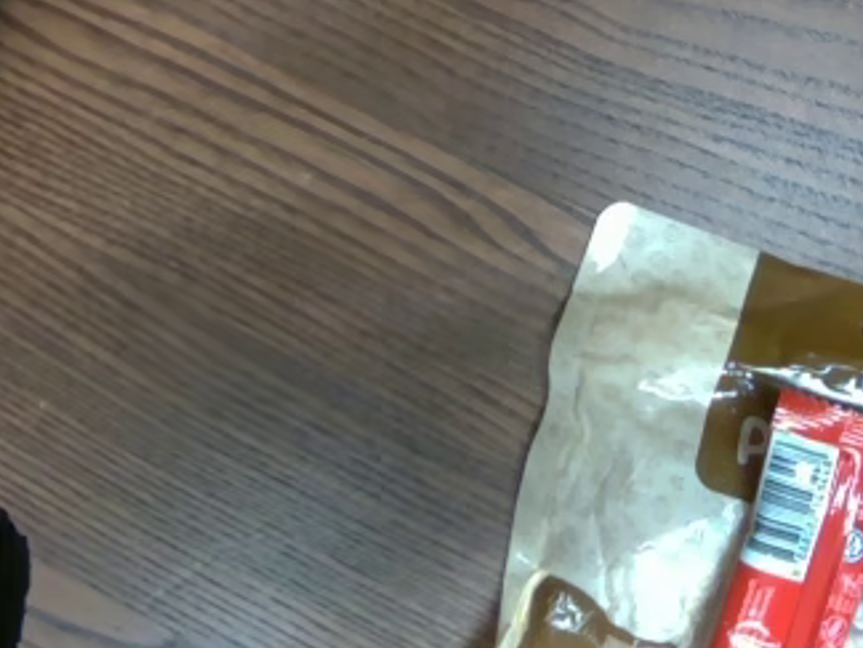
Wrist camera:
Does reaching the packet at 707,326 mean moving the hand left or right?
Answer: right
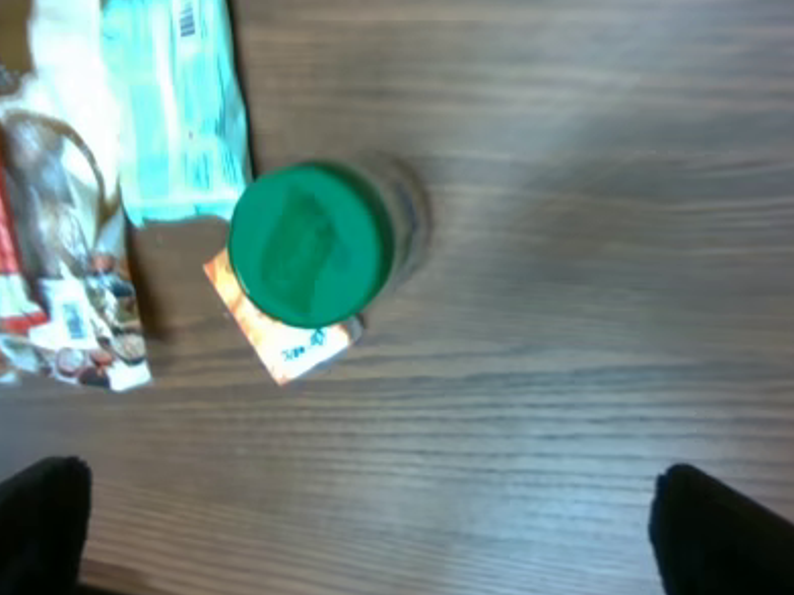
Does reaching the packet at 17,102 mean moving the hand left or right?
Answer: left
